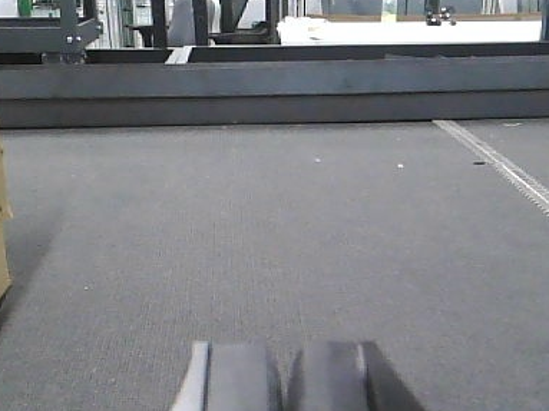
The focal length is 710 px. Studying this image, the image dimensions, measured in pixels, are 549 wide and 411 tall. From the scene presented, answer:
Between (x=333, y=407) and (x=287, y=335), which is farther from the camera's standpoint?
(x=287, y=335)

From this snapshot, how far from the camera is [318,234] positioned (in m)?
0.592

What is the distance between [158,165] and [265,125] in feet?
0.683

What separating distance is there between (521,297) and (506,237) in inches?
4.22

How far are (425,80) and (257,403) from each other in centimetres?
91.3

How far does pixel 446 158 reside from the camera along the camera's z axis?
2.588ft

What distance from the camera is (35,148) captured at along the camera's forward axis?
2.789ft

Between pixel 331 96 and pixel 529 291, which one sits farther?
pixel 331 96

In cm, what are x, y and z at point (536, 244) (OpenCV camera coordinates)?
(20.9, 3.1, 56.5)

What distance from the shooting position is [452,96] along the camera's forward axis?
3.182 ft

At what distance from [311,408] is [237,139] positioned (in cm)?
78.7

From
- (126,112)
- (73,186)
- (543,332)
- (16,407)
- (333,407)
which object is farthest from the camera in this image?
(126,112)

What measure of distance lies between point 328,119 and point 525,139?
0.260 m

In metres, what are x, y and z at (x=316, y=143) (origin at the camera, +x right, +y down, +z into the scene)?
(0.050, -0.074, 0.850)

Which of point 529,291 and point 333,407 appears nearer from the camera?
point 333,407

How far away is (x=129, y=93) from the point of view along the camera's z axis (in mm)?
936

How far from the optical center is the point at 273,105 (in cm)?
96.0

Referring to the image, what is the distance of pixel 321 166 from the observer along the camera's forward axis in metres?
0.765

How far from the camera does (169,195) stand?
68.9 cm

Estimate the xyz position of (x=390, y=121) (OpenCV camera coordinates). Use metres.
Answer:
(0.161, -0.117, 0.974)

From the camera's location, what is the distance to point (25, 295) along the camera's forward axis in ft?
1.618

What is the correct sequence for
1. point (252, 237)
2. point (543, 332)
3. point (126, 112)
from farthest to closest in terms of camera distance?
point (126, 112)
point (252, 237)
point (543, 332)

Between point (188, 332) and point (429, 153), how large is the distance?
0.447m
